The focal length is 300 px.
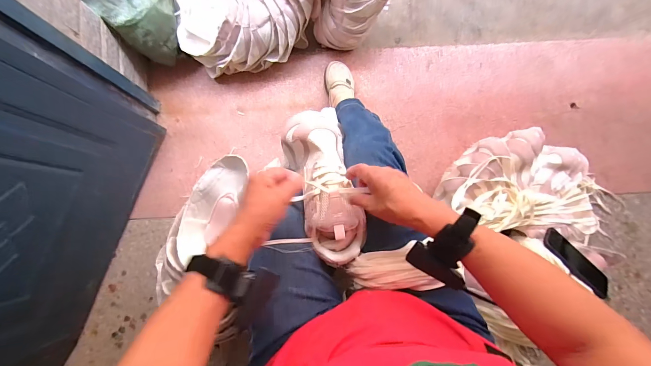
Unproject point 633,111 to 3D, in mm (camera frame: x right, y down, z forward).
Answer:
(982, -227, 949)

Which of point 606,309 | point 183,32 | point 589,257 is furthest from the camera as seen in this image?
point 183,32

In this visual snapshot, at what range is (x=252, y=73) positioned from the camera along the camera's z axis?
94.1 cm

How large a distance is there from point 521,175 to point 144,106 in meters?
1.056

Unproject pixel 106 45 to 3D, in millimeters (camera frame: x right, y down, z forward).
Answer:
(-553, -347, 751)

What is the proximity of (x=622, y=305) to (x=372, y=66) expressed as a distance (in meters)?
1.028

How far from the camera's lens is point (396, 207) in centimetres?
37.0

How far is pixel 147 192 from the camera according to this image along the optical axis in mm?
889

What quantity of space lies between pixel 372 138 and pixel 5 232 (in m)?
0.689

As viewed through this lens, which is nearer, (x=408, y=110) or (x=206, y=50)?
(x=206, y=50)

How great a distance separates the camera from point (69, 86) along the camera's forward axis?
60.6cm

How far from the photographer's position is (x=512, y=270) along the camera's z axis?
29.5cm

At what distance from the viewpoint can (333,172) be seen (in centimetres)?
47.2

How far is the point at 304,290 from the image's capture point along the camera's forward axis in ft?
1.482

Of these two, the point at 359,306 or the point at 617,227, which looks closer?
the point at 359,306

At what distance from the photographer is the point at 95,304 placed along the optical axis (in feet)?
2.758

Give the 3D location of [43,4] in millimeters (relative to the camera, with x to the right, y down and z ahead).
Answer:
(-557, -352, 589)

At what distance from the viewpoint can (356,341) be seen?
0.330 metres

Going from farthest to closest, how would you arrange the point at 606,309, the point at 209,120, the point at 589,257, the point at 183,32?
the point at 209,120 > the point at 183,32 > the point at 589,257 > the point at 606,309

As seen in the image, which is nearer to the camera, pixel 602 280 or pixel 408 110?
pixel 602 280

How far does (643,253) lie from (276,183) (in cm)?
118.6

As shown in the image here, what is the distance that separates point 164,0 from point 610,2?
1.435m

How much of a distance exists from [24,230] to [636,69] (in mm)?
1709
